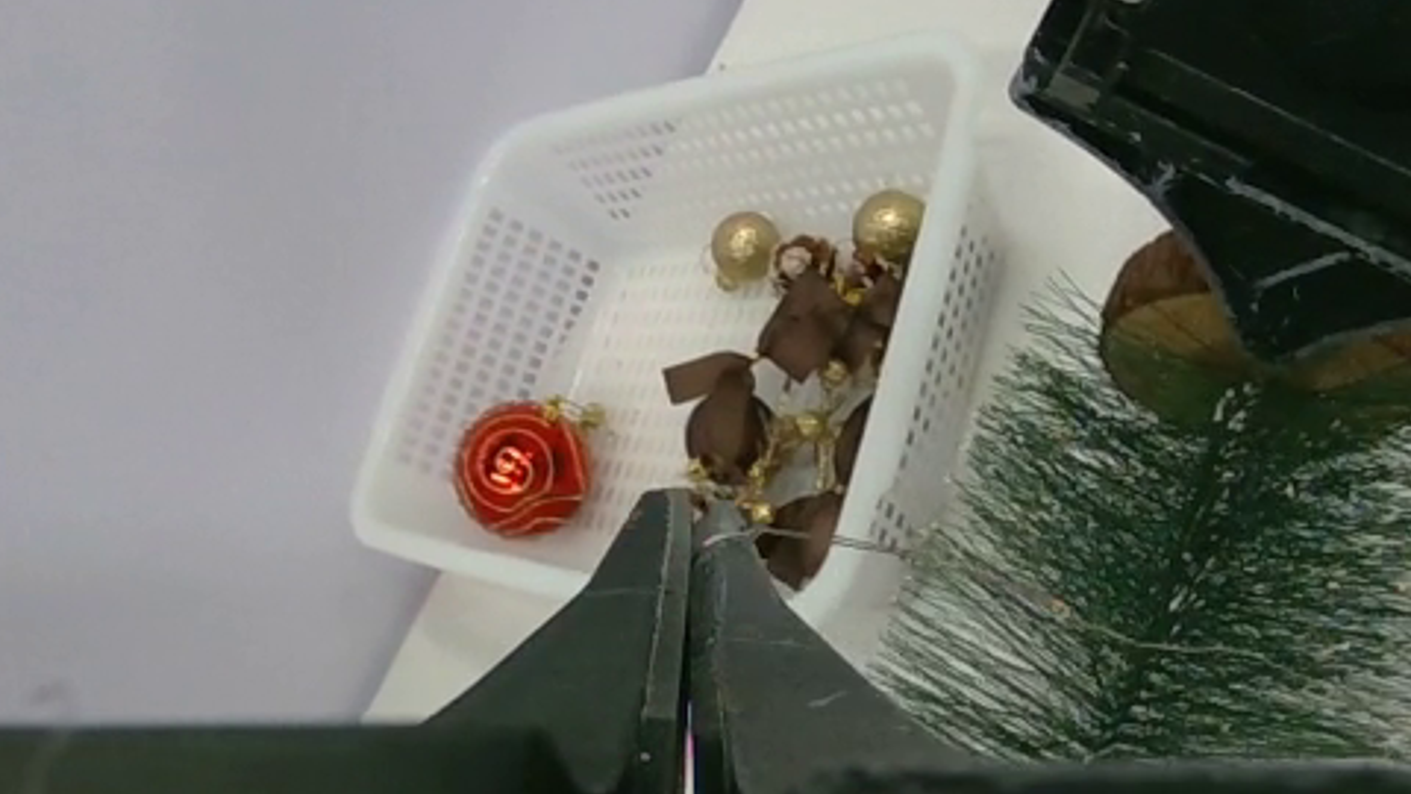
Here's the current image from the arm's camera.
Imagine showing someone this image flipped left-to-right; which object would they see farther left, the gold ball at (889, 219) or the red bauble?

the gold ball

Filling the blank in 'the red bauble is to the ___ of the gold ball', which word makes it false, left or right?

right

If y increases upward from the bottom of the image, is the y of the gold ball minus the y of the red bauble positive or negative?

positive

